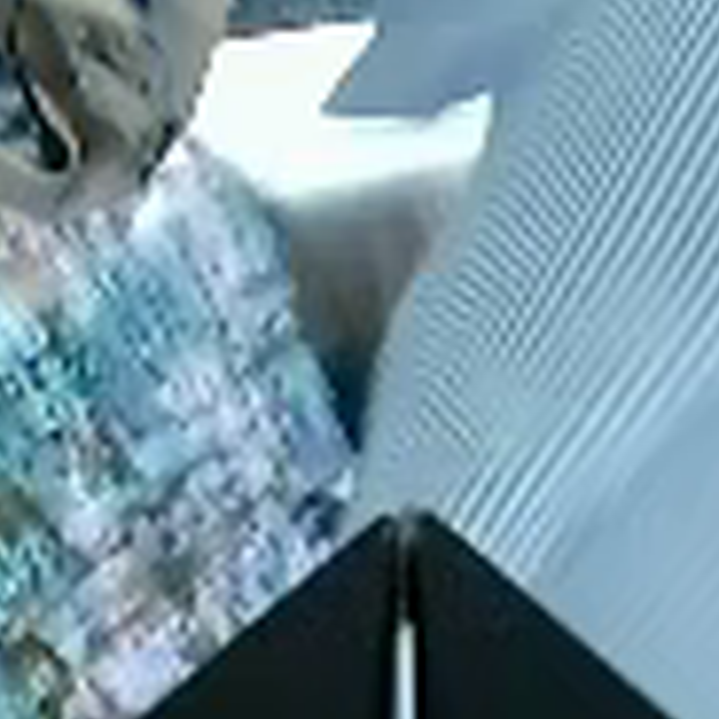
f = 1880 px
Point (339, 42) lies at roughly 61.0 cm from the camera.
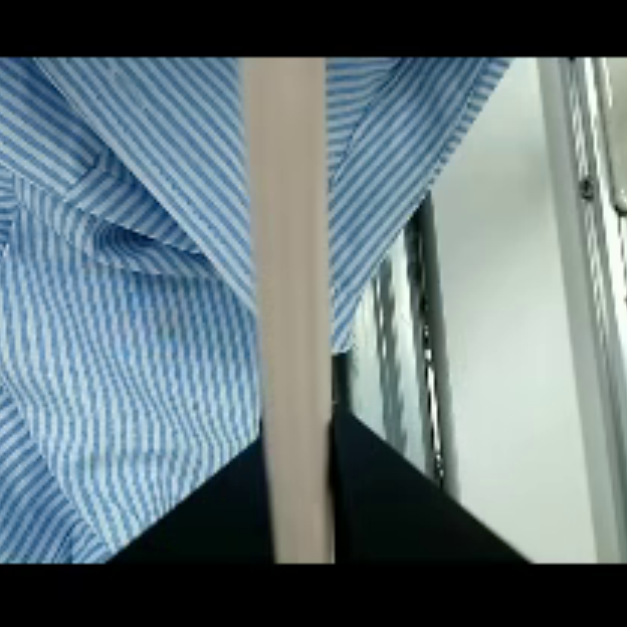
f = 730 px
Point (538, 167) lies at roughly 33.2 cm from the camera.
